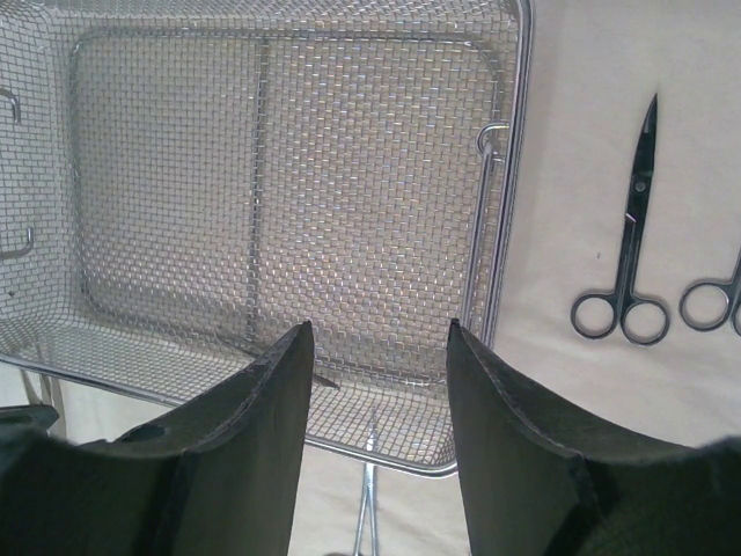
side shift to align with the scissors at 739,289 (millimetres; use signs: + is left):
-192
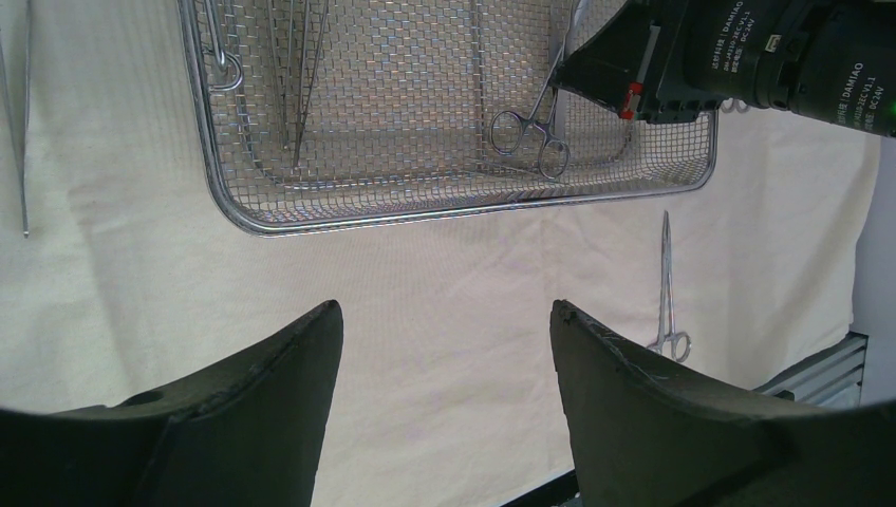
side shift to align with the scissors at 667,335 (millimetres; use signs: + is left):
-220
